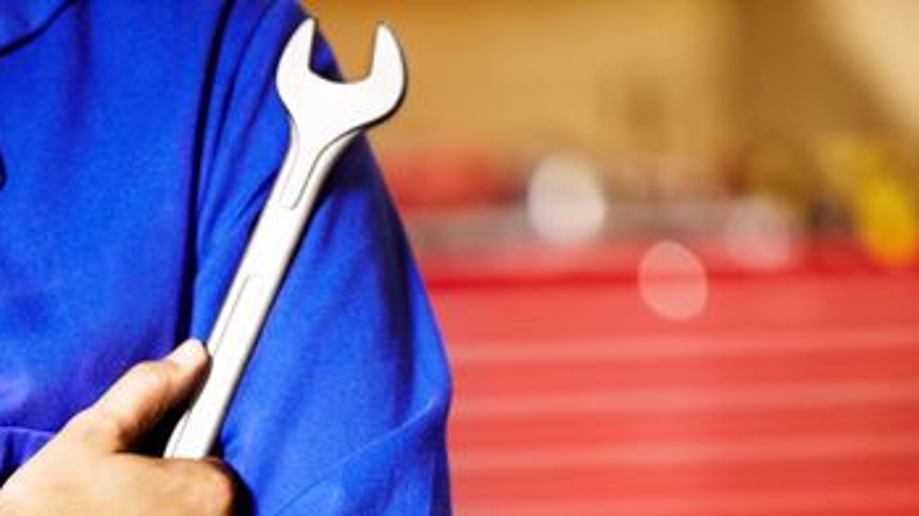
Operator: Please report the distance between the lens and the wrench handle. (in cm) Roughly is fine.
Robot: About 120 cm
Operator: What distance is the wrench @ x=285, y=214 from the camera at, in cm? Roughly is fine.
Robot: About 120 cm
